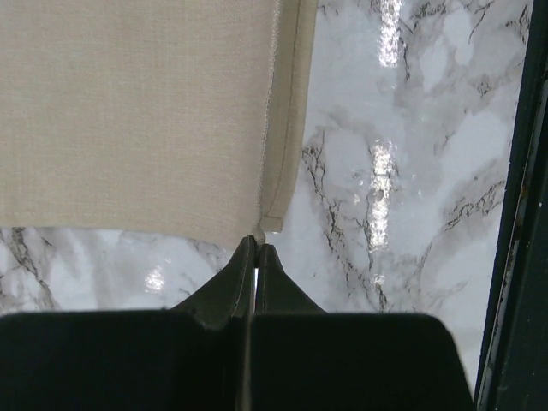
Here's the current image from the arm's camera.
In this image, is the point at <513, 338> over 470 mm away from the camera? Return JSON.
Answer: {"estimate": false}
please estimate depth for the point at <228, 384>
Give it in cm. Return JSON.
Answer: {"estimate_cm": 6.1}
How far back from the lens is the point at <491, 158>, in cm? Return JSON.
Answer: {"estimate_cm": 19.1}
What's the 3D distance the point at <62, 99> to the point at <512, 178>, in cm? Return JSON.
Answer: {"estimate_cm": 26.6}
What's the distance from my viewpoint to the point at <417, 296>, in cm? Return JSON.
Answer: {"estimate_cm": 21.5}
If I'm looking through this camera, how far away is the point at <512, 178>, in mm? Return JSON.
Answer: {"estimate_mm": 193}
